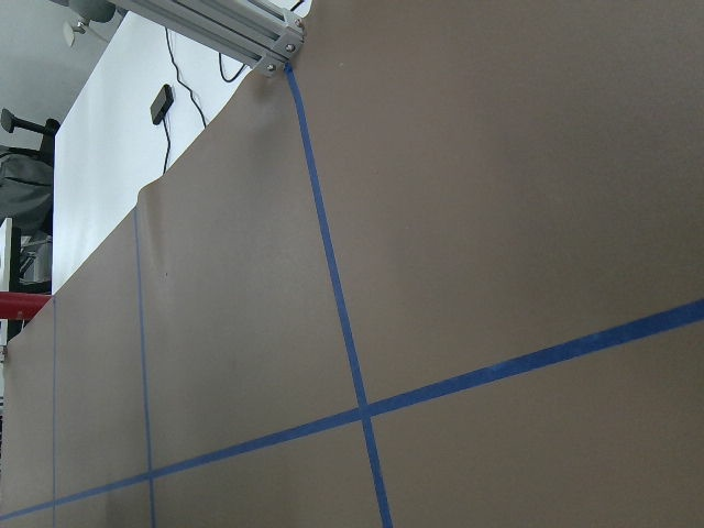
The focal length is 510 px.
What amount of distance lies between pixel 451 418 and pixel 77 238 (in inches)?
48.70

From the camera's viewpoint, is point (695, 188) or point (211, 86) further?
point (211, 86)

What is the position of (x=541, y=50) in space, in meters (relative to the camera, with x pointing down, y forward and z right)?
(-0.142, 0.338, 0.126)

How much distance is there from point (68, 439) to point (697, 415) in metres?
0.953

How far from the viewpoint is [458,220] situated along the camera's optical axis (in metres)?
0.370

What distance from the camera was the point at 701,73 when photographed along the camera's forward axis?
27.1 centimetres

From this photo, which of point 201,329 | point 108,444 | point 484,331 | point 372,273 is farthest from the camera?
point 108,444

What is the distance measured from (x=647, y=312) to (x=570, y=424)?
3.06 inches

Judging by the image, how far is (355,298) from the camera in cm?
43.4

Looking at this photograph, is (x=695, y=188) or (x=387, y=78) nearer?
(x=695, y=188)

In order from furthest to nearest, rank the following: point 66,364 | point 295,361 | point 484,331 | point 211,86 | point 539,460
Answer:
point 66,364
point 211,86
point 295,361
point 484,331
point 539,460

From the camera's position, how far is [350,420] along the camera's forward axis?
0.421m

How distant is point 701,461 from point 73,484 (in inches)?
36.22

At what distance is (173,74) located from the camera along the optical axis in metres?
1.002

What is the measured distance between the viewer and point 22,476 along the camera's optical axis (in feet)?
3.489

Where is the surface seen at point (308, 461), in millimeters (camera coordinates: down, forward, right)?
(177, 450, -39)

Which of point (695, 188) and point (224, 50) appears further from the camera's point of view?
point (224, 50)

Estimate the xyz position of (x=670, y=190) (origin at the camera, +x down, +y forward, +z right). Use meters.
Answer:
(-0.039, 0.275, 0.173)

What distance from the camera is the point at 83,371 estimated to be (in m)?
0.876

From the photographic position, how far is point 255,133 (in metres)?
0.574

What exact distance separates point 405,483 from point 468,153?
24.7 cm

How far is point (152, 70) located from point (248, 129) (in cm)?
63.0

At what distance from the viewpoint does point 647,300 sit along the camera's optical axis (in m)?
0.276
